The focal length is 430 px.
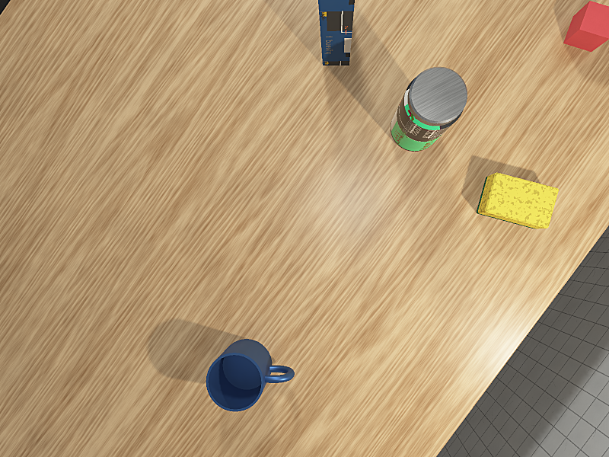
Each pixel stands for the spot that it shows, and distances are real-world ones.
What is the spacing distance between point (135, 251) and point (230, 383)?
24.1 centimetres

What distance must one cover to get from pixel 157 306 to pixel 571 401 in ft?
2.28

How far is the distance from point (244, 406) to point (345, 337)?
0.17 metres

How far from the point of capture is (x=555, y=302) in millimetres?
954

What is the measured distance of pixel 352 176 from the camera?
62.1 cm

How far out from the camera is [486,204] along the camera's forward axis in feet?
1.88

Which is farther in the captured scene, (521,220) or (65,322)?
(65,322)

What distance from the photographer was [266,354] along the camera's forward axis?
60.8 centimetres

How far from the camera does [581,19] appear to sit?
0.57m

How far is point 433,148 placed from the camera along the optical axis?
614 mm

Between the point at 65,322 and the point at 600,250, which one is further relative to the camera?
the point at 600,250

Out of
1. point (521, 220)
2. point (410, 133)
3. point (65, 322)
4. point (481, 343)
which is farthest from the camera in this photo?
point (65, 322)

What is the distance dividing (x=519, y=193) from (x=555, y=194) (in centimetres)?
4.6

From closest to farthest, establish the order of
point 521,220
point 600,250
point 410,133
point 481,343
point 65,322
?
point 410,133, point 521,220, point 481,343, point 65,322, point 600,250

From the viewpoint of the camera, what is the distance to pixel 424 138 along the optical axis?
529mm

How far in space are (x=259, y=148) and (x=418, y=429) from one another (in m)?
0.47

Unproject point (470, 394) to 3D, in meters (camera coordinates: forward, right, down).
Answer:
(0.602, 0.235, 0.235)

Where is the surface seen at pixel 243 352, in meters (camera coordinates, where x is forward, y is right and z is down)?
(0.559, -0.079, 0.162)

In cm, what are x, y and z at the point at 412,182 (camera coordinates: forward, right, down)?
(61.5, 15.6, -6.7)

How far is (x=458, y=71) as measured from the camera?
614mm

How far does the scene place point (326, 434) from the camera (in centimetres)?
61.5

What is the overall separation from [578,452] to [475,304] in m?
0.28
